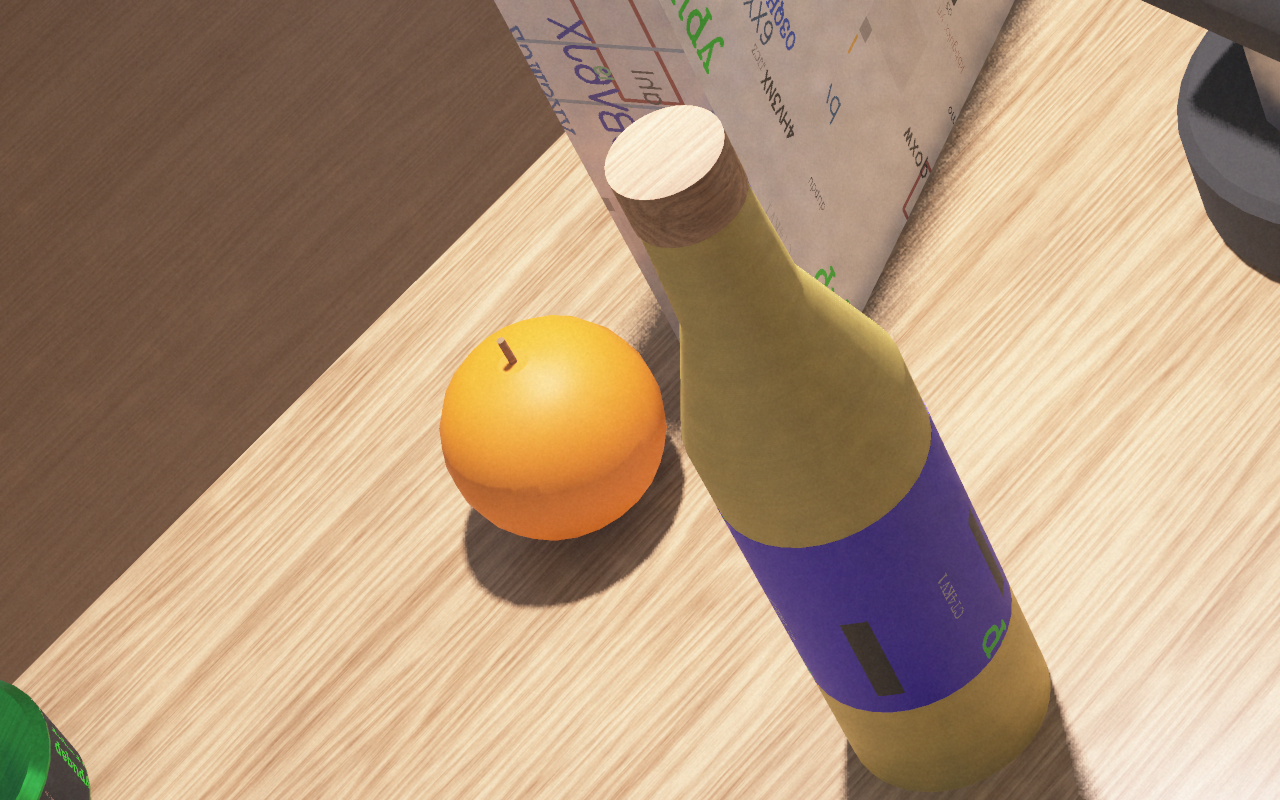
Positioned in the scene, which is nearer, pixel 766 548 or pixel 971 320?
pixel 766 548

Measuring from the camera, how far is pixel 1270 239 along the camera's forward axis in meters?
0.966

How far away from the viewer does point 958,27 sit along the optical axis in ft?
3.516

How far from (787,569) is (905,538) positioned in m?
0.031

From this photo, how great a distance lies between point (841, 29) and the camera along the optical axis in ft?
3.299

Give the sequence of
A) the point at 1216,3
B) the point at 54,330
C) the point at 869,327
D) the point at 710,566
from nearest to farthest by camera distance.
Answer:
1. the point at 869,327
2. the point at 1216,3
3. the point at 710,566
4. the point at 54,330

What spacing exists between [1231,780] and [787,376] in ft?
0.596

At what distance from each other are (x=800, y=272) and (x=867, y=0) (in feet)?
0.768

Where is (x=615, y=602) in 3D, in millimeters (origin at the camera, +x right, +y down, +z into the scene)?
(-7, 62, 998)

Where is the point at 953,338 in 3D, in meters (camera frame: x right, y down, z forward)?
(0.097, -0.019, 1.017)

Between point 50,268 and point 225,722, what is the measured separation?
1.781 m

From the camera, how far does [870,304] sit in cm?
104.0

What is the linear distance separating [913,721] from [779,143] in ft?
0.631

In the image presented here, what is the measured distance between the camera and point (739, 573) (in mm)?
988

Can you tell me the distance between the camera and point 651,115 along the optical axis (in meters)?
0.778

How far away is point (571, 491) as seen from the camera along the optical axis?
981mm

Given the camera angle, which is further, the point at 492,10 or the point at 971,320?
the point at 492,10

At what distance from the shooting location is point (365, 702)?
100.9 cm

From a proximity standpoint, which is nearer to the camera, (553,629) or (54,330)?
(553,629)

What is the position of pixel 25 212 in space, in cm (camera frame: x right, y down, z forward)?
(-52.8, -16.1, 281.7)

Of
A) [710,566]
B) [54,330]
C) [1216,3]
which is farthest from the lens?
[54,330]

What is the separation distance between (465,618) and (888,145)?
20.1 centimetres

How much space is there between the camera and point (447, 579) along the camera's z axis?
1030 mm
